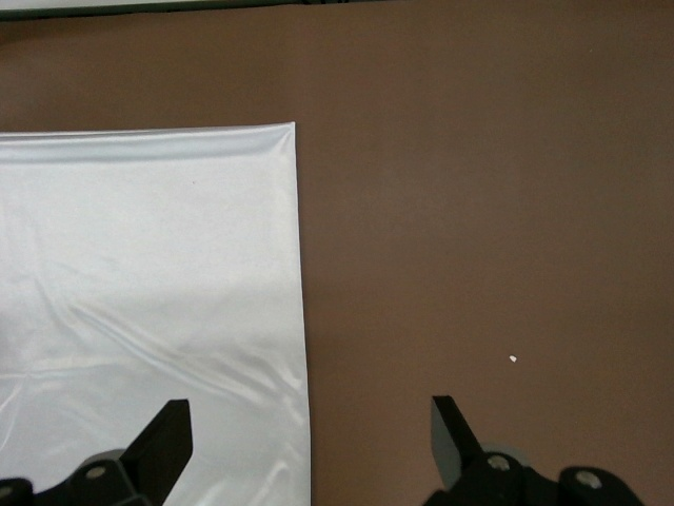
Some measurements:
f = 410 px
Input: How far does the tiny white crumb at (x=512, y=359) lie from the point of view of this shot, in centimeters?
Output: Roughly 61.9 cm.
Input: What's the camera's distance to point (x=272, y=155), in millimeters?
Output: Roughly 603 mm.
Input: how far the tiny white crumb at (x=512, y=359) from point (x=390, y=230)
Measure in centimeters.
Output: 27.2 cm
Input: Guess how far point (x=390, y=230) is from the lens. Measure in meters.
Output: Around 0.617 m.
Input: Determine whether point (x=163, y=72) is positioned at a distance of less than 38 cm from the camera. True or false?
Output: false
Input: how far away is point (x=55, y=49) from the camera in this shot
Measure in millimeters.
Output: It's roughly 601 mm from the lens.
